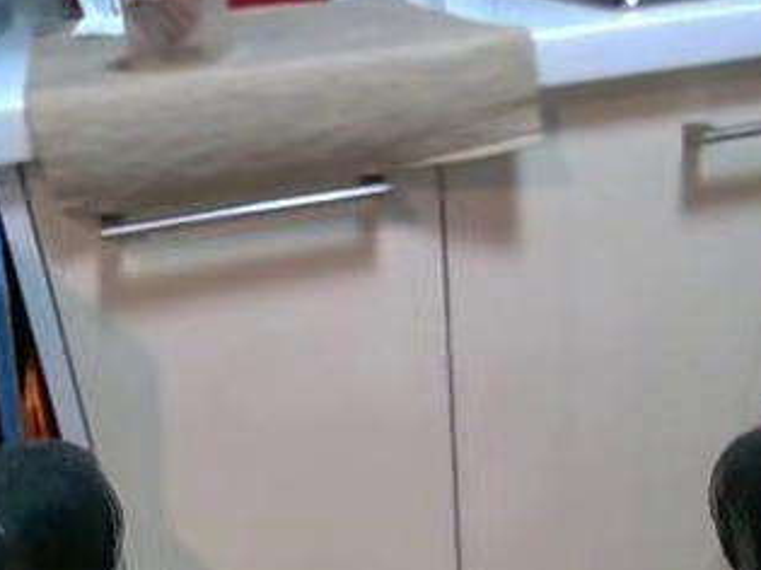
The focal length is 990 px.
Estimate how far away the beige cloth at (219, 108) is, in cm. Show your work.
Actual size ≈ 32.9 cm
Opposite edges: (33, 131), (534, 71)
Size in pixels = √((534 - 33)² + (131 - 71)²) = 505 px
Distance from the camera = focal length × actual size / size in pixels = 990 × 32.9 / 505 = 64.5 cm
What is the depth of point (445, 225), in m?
0.72
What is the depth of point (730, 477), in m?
0.09
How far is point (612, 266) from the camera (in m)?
0.77
